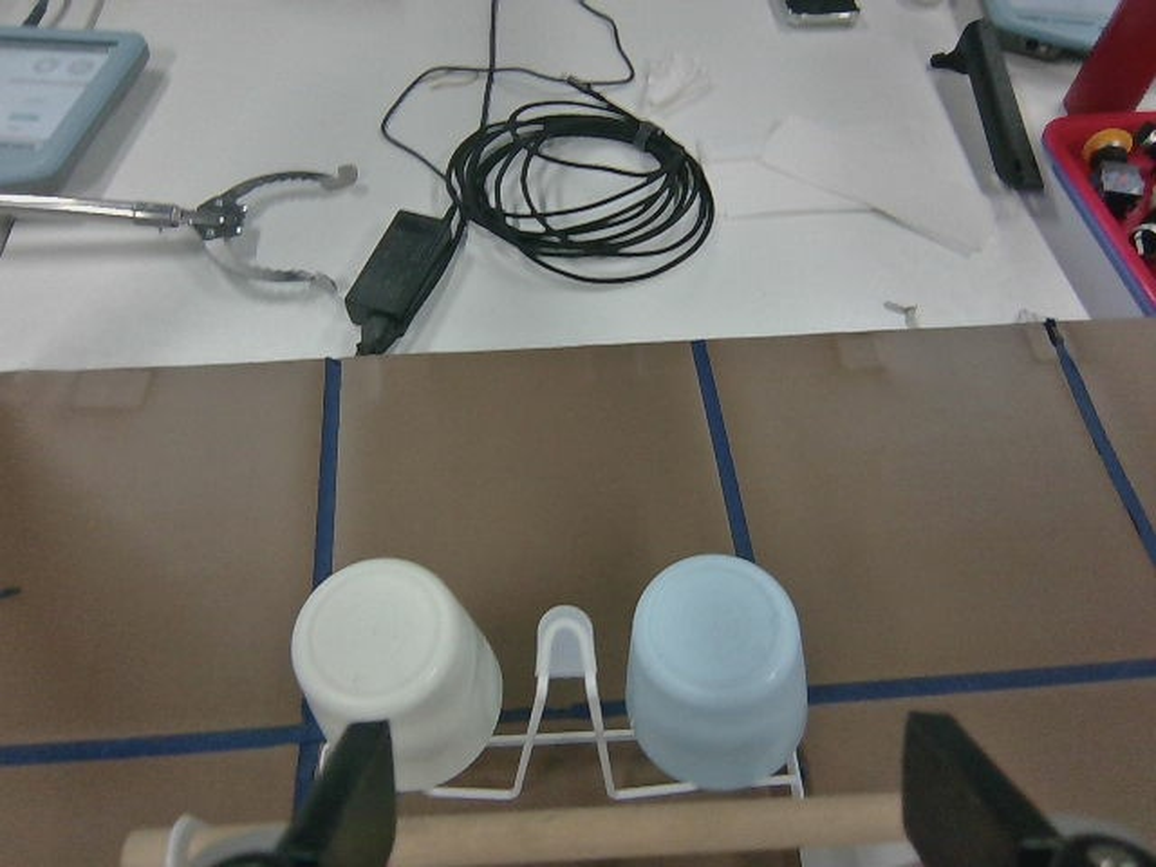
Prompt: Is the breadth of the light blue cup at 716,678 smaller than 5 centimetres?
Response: nope

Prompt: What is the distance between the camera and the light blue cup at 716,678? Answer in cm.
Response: The light blue cup at 716,678 lies at roughly 30.2 centimetres from the camera.

